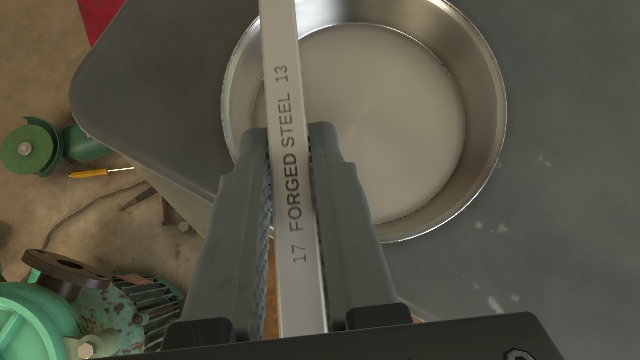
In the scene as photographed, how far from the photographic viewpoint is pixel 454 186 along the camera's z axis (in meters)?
0.218

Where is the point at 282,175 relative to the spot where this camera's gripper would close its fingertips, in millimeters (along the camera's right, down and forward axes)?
(-1, 14, -28)

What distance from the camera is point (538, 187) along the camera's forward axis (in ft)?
0.795

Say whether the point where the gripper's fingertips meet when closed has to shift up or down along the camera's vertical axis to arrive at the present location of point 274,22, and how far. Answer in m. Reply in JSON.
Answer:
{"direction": "up", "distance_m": 0.044}

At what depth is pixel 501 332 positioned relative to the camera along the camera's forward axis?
0.197 ft

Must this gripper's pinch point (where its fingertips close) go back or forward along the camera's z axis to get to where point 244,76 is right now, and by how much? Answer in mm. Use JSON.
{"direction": "forward", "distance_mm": 56}

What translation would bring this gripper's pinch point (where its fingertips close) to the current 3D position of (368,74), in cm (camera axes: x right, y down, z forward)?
(4.2, -4.9, 7.6)

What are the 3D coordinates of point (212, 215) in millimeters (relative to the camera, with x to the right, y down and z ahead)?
(-30, 10, 110)

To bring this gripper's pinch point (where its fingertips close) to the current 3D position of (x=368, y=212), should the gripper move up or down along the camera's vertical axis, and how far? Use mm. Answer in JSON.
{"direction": "down", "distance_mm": 24}

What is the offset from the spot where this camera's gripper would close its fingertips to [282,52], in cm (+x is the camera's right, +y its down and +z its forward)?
(-0.1, -3.2, -1.9)

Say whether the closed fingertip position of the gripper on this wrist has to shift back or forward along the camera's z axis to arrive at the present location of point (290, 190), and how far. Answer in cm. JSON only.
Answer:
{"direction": "back", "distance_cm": 2.9}

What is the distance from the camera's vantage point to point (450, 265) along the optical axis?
23.3 cm

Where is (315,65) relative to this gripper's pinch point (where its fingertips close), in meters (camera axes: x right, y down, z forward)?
(0.010, -0.055, 0.076)

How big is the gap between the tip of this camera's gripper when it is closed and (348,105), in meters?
0.083

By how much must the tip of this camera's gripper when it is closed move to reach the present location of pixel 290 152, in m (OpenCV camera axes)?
(0.002, 0.006, -0.026)

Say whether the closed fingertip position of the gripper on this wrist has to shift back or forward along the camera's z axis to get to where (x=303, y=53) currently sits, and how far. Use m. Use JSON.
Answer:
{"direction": "forward", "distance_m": 0.078}

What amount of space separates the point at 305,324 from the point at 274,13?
0.114 meters

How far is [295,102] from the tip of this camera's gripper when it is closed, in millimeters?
26
